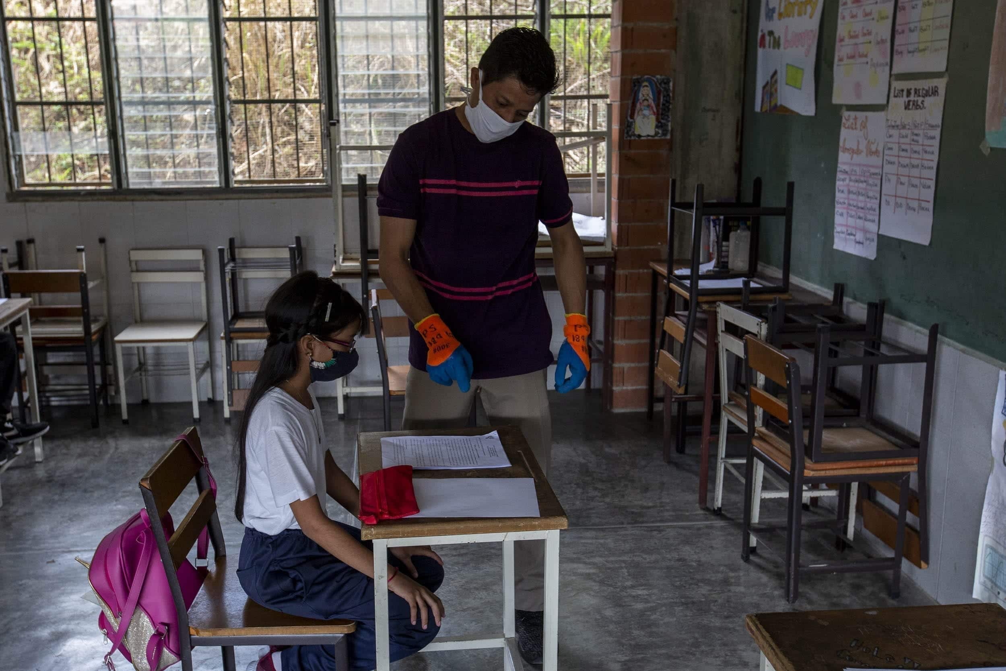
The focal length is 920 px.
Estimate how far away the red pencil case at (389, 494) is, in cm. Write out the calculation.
Opposite edges: (359, 510), (419, 509)
Physical size ≈ 10.8 cm
Size in the image = √((419 − 359)² + (510 − 509)²) = 60 px
Depth = focal length × physical size ÷ size in the image = 920 × 10.8 ÷ 60 = 165.6 cm
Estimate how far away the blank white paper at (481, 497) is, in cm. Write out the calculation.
Opposite edges: (415, 497), (537, 497)
Physical size ≈ 22.4 cm
Size in the image = 537 − 415 = 122 px
Depth = focal length × physical size ÷ size in the image = 920 × 22.4 ÷ 122 = 168.9 cm
